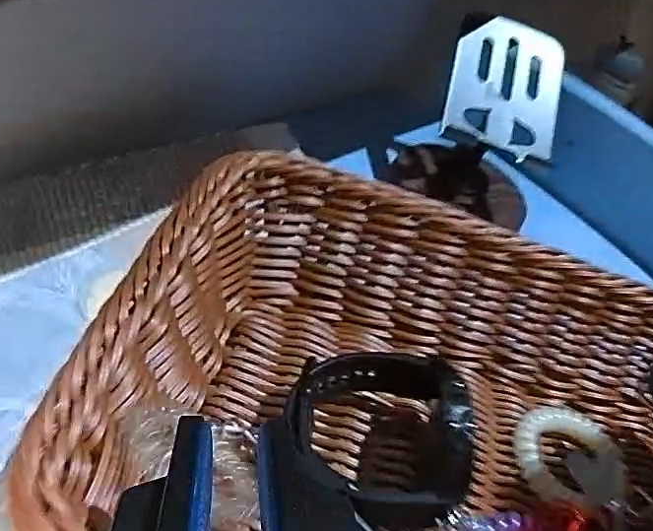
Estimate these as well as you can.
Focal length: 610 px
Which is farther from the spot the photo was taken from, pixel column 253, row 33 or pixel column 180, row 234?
pixel column 253, row 33

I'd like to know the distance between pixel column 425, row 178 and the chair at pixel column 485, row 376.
not in the image

